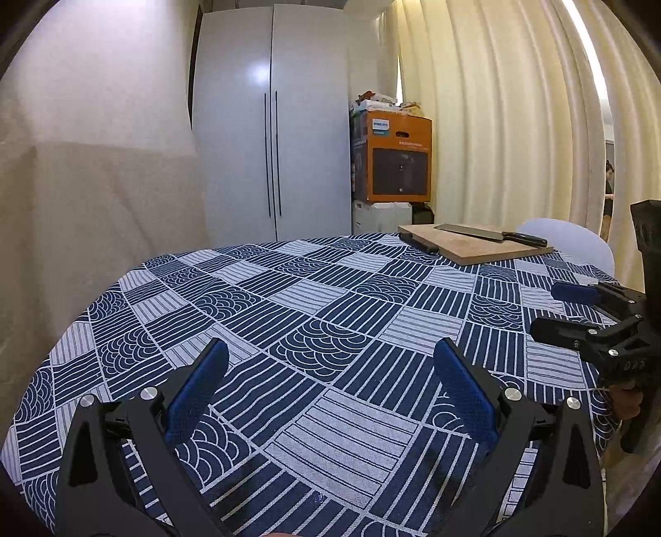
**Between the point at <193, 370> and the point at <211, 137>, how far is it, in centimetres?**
Approximately 159.2 cm.

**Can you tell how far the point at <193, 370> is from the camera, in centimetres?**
8.0 cm from the camera.

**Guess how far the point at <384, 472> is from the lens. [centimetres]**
The camera is 11.0 cm from the point at <384, 472>.

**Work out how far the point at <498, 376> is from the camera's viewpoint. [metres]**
Approximately 0.168 m.

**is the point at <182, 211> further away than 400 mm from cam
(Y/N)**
Y

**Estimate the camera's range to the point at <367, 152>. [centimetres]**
Depth: 129.2 cm.

